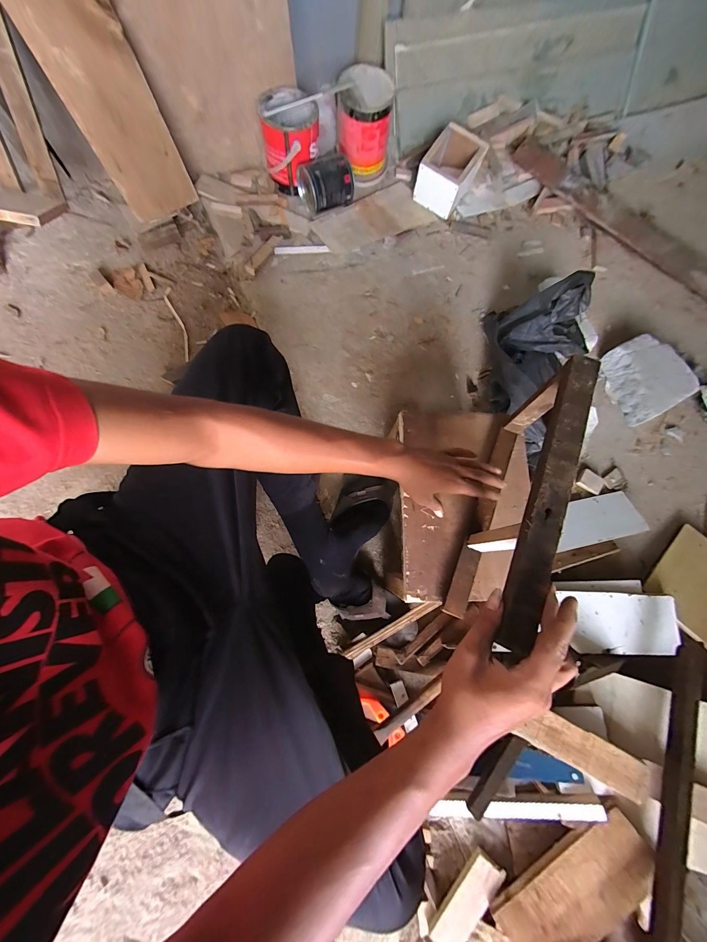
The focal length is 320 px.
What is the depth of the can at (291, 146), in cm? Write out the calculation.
Edges: (278, 88), (294, 193)
Physical size ≈ 29.0 cm
Size in pixels = √((294 - 278)² + (193 - 88)²) = 106 px
Depth = focal length × physical size / size in pixels = 320 × 29.0 / 106 = 87.5 cm
